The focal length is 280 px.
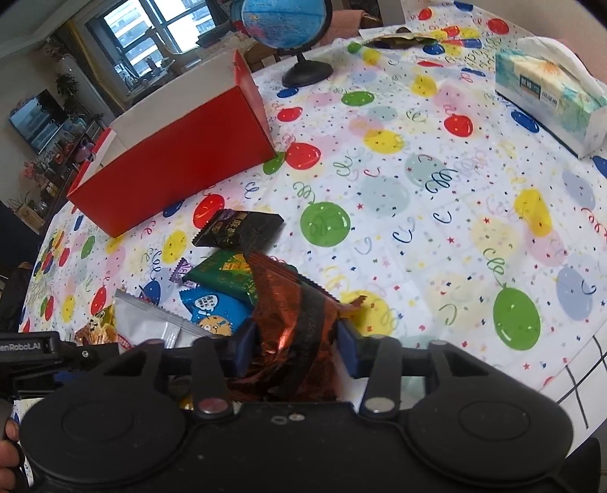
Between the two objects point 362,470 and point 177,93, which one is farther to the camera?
point 177,93

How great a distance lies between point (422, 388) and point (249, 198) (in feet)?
0.815

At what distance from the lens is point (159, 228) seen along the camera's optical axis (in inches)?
13.08

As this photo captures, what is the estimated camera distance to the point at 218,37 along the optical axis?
6.473 ft

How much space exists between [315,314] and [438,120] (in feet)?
0.942

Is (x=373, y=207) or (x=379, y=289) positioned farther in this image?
(x=373, y=207)

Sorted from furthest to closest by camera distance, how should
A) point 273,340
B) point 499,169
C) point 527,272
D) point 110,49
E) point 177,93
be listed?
point 110,49 > point 177,93 > point 499,169 > point 527,272 > point 273,340

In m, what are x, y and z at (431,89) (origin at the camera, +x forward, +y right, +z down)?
(0.306, 0.183, -0.231)

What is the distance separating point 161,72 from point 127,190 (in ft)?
11.884

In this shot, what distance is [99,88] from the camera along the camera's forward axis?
308.6cm

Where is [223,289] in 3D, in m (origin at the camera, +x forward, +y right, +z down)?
(0.215, -0.058, 0.024)

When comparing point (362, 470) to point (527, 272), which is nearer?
point (362, 470)

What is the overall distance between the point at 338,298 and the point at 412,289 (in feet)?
0.182

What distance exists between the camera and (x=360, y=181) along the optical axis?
10.34 inches

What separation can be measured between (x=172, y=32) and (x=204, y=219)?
4952mm

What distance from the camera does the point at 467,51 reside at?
13.11 inches

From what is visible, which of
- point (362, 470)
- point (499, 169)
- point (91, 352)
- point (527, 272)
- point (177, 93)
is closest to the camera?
point (362, 470)

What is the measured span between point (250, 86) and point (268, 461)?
1.311 feet

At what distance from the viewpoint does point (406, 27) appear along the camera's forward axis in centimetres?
43.8

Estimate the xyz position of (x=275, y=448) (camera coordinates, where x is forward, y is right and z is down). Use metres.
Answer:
(0.045, -0.004, 0.036)

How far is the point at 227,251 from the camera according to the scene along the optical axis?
25.1 centimetres

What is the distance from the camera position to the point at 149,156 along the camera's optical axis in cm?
27.3

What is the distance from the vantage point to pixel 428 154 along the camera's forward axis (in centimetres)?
25.3
